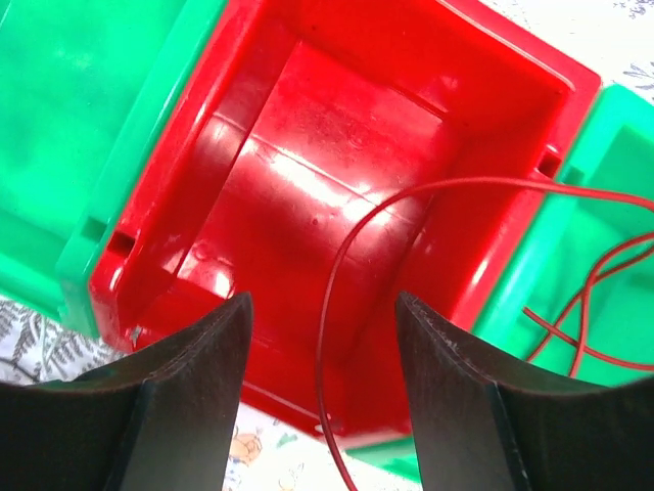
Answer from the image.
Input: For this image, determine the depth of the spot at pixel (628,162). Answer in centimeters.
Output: About 15.3 centimeters
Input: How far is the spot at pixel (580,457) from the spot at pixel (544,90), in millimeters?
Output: About 130 millimeters
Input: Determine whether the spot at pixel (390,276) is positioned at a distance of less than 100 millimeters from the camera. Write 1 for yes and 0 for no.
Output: 0
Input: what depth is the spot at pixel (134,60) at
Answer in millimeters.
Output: About 189 millimeters
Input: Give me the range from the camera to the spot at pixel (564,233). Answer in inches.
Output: About 8.6 inches
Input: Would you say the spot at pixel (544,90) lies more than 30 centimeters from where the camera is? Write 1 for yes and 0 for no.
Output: 0
